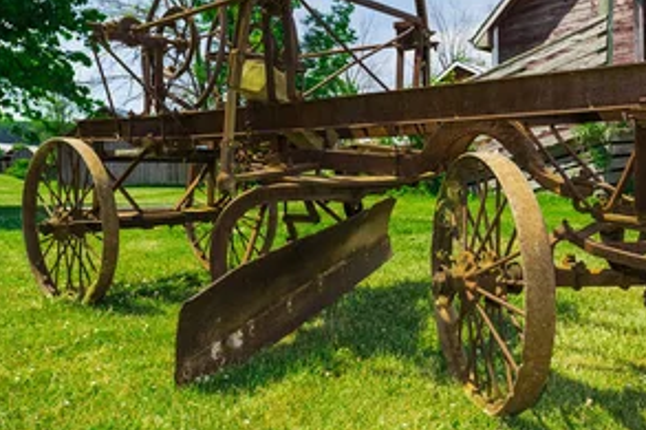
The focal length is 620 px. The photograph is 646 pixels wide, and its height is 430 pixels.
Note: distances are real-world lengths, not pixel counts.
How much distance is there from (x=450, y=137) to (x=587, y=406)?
5.65 ft

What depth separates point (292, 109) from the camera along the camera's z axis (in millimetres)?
4872

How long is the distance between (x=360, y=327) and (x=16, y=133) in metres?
20.4

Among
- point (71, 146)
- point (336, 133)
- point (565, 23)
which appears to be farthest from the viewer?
point (565, 23)

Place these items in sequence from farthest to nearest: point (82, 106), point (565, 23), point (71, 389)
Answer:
point (82, 106)
point (565, 23)
point (71, 389)

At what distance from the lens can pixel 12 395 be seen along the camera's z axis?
12.1 ft

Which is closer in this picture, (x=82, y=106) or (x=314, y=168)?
(x=314, y=168)

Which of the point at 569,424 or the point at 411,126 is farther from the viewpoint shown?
the point at 411,126

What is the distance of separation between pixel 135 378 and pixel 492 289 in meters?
2.19

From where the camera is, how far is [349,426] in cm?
310

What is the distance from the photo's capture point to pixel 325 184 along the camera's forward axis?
4.54 meters

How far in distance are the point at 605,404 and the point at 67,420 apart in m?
2.80

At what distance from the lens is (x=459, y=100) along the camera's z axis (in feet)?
11.8

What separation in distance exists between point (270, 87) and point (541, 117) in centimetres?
242

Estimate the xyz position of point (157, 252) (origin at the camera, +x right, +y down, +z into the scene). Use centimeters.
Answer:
(-222, 49, 859)

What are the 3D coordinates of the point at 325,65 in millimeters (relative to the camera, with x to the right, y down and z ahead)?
(153, -6171, 24947)

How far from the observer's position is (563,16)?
13.4 meters

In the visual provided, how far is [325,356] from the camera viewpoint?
13.6ft

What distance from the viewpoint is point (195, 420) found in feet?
10.7

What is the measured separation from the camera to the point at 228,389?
3684mm

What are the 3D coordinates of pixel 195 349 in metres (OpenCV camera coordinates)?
(-0.75, 0.80, 3.81)

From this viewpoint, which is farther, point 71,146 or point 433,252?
point 71,146

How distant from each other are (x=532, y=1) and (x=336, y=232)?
38.2 ft
